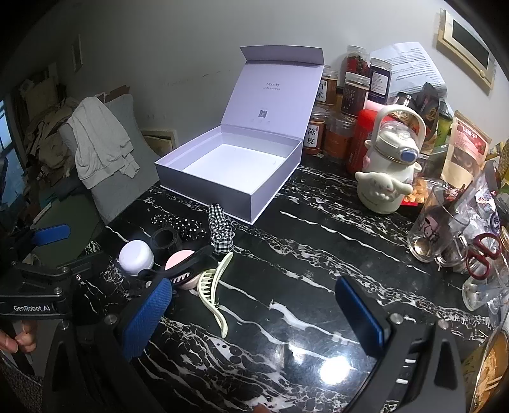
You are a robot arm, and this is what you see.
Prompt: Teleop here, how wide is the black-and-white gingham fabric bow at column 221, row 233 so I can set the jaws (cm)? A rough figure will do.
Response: 3 centimetres

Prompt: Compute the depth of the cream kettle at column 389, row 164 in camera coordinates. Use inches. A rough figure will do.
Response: 9 inches

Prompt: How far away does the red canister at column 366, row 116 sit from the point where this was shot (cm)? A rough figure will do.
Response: 31 centimetres

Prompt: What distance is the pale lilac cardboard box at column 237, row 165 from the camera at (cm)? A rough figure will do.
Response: 42 centimetres

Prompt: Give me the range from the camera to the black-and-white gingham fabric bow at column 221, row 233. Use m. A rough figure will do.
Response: 0.26 metres

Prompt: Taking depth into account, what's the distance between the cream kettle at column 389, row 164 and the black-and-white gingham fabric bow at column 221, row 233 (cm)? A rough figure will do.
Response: 28 centimetres

